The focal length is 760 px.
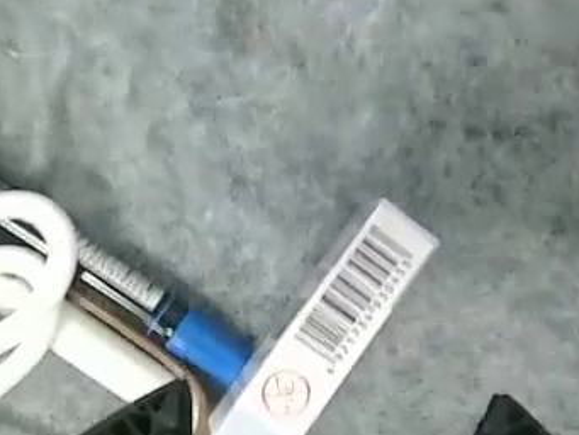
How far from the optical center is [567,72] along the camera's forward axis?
0.168 m

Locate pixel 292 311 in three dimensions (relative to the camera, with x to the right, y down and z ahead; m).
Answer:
(0.001, 0.020, 0.162)

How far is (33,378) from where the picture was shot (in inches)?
6.95

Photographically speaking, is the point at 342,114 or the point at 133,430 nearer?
the point at 133,430

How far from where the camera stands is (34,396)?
0.580 ft

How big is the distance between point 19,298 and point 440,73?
0.104 m

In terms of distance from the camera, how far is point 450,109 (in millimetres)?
169

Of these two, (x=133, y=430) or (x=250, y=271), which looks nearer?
(x=133, y=430)

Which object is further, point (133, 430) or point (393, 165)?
point (393, 165)

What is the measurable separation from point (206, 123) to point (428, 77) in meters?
0.049

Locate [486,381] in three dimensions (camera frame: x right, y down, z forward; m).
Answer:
(0.045, 0.037, 0.174)

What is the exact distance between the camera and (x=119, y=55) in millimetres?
169

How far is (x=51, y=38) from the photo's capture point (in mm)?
169

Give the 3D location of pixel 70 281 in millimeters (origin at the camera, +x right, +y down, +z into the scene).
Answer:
(-48, 14, 164)

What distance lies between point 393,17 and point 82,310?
3.66 inches

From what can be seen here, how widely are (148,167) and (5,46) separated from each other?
0.040 m

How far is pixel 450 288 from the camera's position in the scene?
17.3cm

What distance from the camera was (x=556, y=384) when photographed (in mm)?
174

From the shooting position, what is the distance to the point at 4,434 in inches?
7.00

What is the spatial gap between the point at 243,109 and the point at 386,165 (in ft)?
0.110

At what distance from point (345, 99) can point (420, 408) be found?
0.072 m
